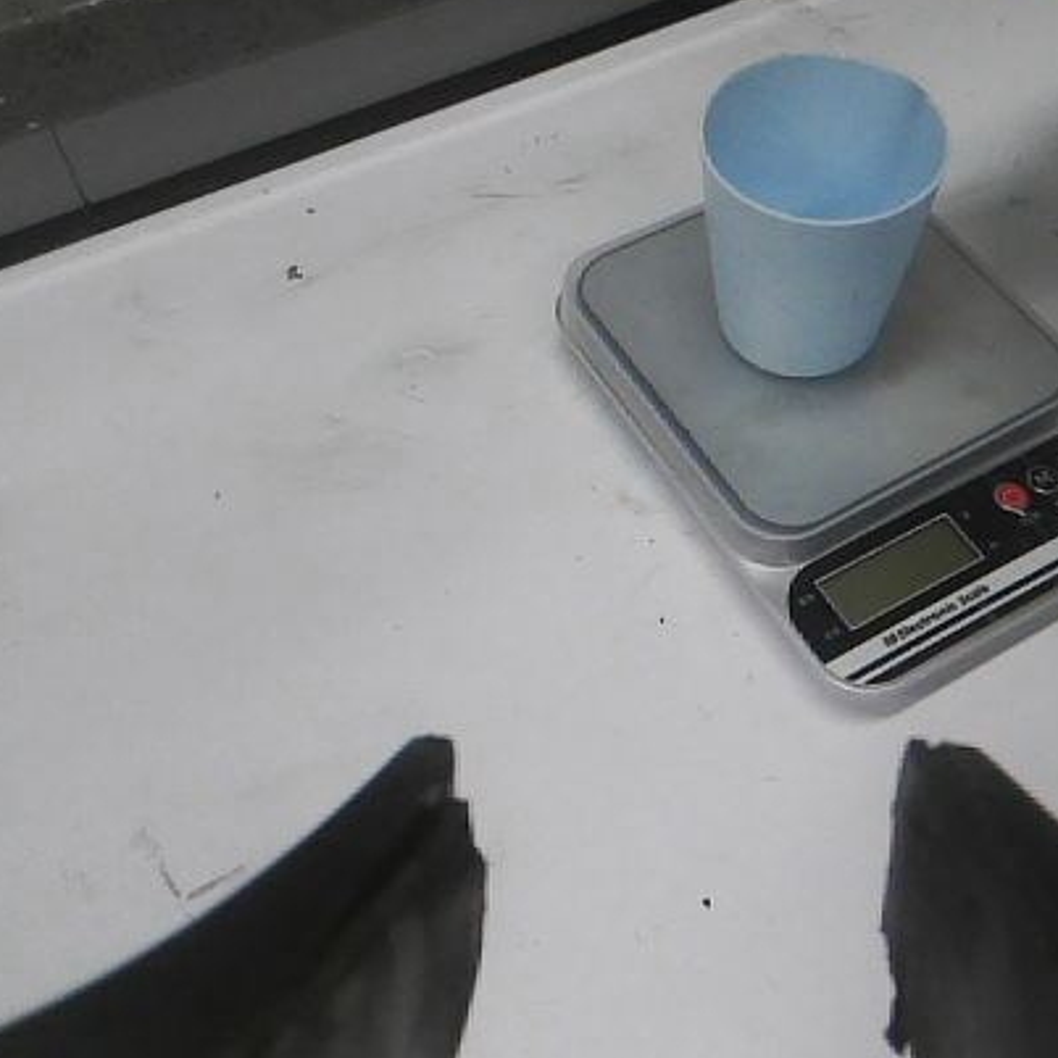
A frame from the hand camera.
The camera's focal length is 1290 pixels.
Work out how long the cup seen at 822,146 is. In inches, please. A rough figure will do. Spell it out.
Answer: four inches
